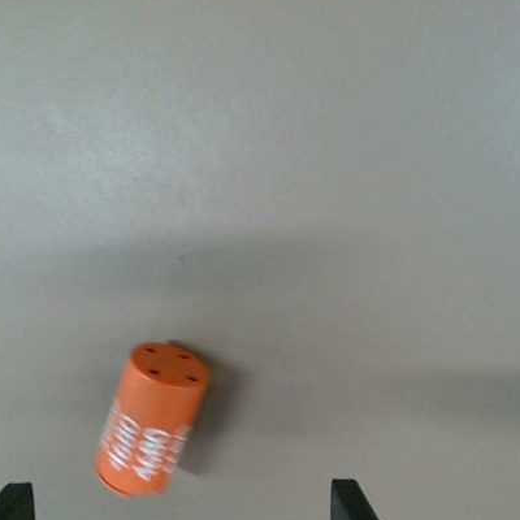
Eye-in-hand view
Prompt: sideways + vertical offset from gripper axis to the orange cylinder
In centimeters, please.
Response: Move 1.8 cm left and 1.0 cm up to align with the orange cylinder.

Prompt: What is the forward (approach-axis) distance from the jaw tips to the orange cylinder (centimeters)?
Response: Roughly 9.6 cm ahead of the tips.

